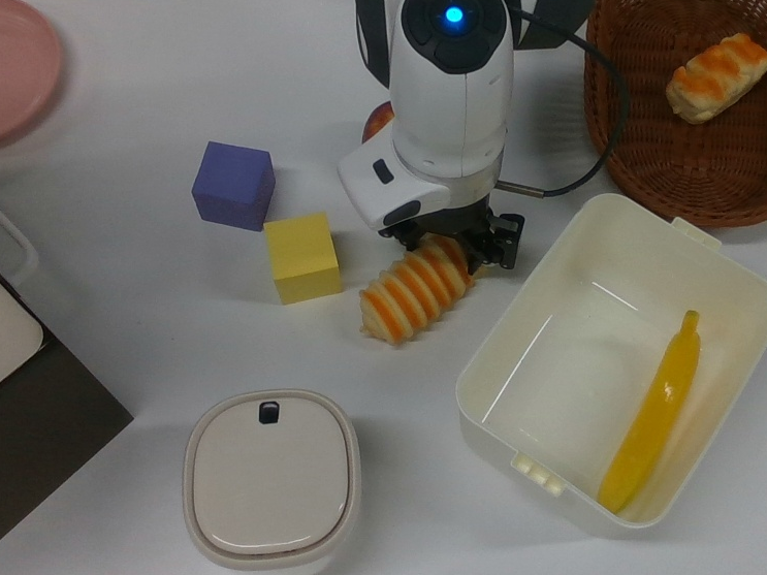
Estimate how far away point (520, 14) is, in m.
0.667
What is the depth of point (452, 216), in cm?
74.9
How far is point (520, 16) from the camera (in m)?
0.667
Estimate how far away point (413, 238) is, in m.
0.843
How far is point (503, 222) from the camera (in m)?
0.806
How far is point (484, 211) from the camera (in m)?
0.772
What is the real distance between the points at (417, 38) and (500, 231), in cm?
26.5
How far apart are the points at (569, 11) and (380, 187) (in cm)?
19.0
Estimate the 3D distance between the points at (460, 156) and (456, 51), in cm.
10.2
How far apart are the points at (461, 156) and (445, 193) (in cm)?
4.2
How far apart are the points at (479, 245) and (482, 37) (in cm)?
28.5
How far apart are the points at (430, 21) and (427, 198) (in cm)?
15.5
